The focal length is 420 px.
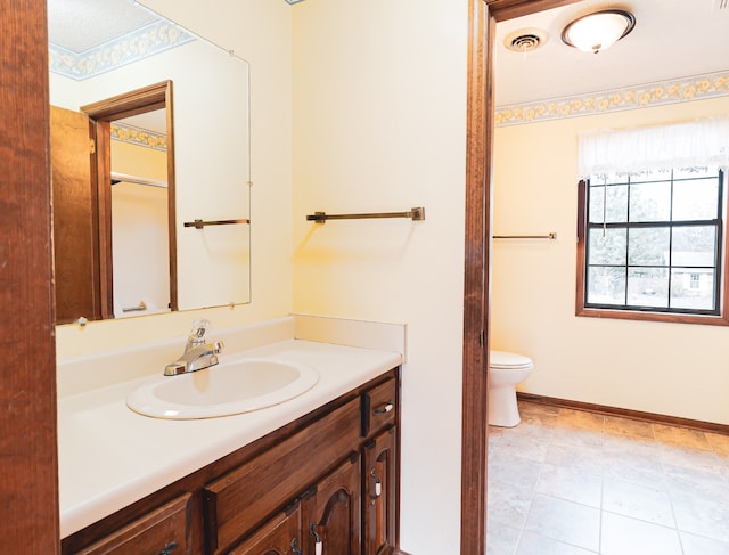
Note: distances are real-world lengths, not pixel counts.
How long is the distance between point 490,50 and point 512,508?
193 centimetres

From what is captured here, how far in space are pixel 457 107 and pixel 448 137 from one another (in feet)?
0.33

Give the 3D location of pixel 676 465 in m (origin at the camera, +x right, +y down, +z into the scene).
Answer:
(1.72, 1.04, 2.33)

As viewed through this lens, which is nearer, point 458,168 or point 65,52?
point 65,52

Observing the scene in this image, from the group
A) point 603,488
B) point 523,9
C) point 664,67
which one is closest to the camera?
point 523,9

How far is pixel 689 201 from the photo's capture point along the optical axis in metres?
2.86

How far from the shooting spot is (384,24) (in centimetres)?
159

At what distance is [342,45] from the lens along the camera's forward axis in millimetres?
1674

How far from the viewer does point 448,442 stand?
151 cm

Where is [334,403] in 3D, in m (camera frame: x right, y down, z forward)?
(-0.09, 0.36, 1.20)

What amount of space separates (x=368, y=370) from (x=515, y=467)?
1469 millimetres

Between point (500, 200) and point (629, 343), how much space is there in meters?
1.39

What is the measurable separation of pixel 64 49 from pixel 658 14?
246 centimetres

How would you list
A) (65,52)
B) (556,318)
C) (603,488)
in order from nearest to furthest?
(65,52) → (603,488) → (556,318)

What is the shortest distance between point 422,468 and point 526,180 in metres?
2.45

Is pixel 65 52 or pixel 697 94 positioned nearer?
pixel 65 52

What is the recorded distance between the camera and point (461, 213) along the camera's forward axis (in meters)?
1.46

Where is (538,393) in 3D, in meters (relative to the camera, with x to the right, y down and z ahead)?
(1.36, 0.91, 3.30)

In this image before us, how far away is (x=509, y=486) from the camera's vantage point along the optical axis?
7.00 ft

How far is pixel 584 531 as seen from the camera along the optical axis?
179cm

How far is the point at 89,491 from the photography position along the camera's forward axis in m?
0.64

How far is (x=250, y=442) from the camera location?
2.97ft
